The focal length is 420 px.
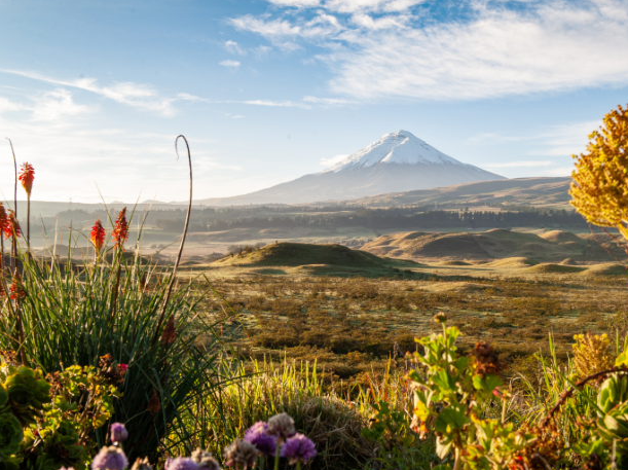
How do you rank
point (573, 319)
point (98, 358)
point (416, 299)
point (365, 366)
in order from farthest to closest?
1. point (416, 299)
2. point (573, 319)
3. point (365, 366)
4. point (98, 358)

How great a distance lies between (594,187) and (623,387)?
2.45ft

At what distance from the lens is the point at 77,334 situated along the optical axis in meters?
2.27

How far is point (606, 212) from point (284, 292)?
24984 millimetres

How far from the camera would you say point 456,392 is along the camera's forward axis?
1516 millimetres

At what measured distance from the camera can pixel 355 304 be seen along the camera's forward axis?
22.5m

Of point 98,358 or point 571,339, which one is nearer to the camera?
point 98,358

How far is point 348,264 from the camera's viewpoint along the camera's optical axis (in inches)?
1896

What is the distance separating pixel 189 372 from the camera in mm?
2460

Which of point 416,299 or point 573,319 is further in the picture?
point 416,299

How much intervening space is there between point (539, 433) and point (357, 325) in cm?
1661

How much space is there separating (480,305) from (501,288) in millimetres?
7574

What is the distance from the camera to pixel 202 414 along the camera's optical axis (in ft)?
9.32

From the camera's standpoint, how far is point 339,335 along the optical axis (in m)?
15.6

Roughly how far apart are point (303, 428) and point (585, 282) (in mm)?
36122

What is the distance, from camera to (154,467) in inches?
83.4

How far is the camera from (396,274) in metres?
39.5

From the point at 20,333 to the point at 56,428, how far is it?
0.80 meters

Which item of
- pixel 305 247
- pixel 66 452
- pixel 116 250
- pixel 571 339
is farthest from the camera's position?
pixel 305 247

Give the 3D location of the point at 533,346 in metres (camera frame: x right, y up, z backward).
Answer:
(7.58, -3.84, -14.42)

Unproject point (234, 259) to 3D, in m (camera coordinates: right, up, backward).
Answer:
(-9.31, -2.94, -48.94)

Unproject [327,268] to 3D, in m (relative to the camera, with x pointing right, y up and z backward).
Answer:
(1.34, -3.44, -41.91)

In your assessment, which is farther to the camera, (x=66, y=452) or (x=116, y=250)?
(x=116, y=250)
